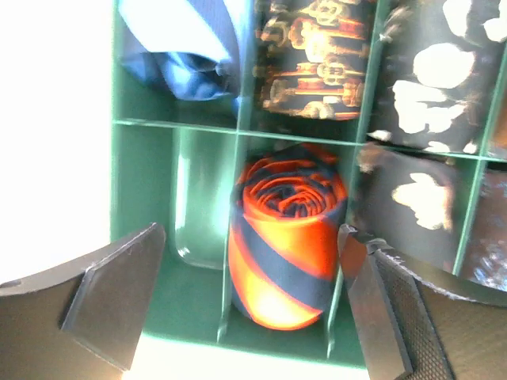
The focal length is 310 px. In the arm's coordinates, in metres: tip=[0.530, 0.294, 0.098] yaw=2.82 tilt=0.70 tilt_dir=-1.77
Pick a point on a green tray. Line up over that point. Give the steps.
Green tray: pixel (180, 150)
Where the gripper would land: (248, 227)
Offset right in the image ≈ -0.059 m
Offset up in the image ≈ 0.032 m
Image right, in the arm's axes = (cos(yaw), sin(yaw)) = (cos(2.82), sin(2.82)) = (-0.949, 0.316)
Image up, in the arm's axes = (-sin(yaw), cos(yaw)) = (-0.316, -0.949)
Move = offset right · image right + offset up · image up = -0.059 · (-0.949, 0.316) + 0.032 · (-0.316, -0.949) = (0.046, -0.049) m
Target = tip + move = (0.530, 0.294) + (0.046, -0.049) = (0.576, 0.245) m
Distance to move = √(0.046² + (-0.049)²) = 0.067 m
Lined up already (within 0.02 m)? 0.067 ≥ 0.02, so no
